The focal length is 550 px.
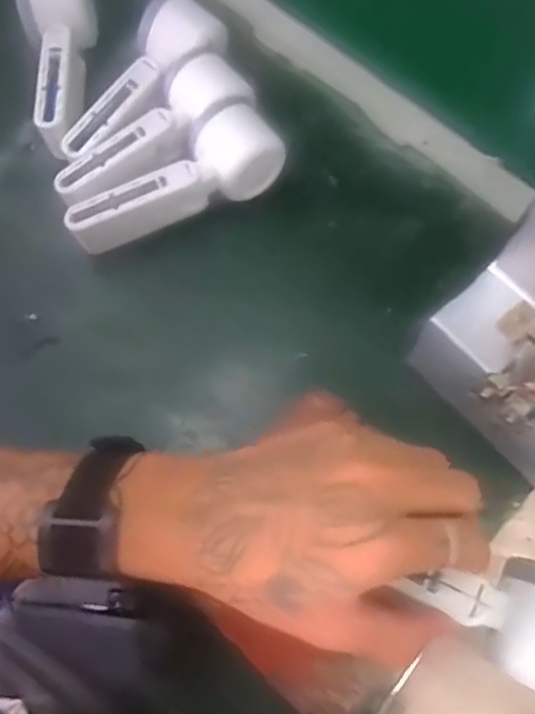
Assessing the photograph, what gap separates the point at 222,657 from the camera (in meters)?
0.353

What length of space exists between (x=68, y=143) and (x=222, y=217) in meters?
0.126

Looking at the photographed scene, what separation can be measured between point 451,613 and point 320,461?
0.326ft

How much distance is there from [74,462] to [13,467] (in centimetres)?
2.7

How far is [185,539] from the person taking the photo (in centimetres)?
23.7

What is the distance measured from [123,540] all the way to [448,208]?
1.120 ft

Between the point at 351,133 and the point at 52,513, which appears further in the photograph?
the point at 351,133

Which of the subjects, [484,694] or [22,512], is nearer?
[22,512]

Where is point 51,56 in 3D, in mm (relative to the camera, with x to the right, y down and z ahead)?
(-167, -232, 426)

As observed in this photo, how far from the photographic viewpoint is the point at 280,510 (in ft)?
0.754

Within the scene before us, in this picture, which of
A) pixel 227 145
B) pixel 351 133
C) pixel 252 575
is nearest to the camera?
pixel 252 575

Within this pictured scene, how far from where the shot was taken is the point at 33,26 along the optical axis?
1.495ft

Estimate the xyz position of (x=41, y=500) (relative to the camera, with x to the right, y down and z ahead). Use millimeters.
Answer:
(-101, 64, 246)

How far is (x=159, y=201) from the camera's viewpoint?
40.3 cm

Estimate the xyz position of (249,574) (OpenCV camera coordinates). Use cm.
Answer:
(-0.7, 9.0, 23.0)

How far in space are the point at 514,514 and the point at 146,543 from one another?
0.798 feet

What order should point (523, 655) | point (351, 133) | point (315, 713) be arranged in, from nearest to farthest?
point (523, 655), point (315, 713), point (351, 133)

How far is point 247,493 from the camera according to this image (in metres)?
0.240

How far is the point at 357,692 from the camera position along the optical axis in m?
0.289

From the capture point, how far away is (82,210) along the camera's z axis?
0.395 m

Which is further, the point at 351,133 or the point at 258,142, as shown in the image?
the point at 351,133

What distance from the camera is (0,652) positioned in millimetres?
458

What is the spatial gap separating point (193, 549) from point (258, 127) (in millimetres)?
302
